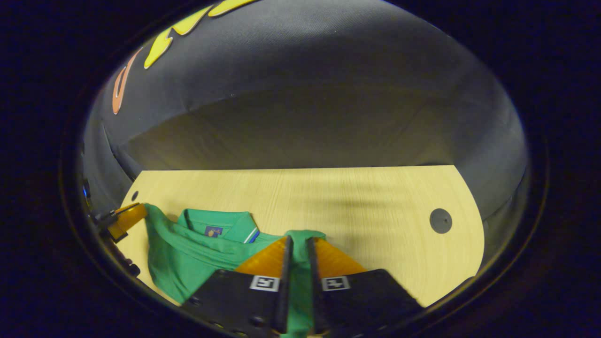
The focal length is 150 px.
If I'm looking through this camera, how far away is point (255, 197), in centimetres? The depth is 26.1 centimetres.
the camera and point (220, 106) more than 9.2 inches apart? No
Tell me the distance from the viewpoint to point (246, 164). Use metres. 0.305 metres or so.
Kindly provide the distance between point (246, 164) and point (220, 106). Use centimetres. The distance is about 16.0 centimetres.
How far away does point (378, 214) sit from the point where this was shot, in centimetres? Approximately 20.9 centimetres.
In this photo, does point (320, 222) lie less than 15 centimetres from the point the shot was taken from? No
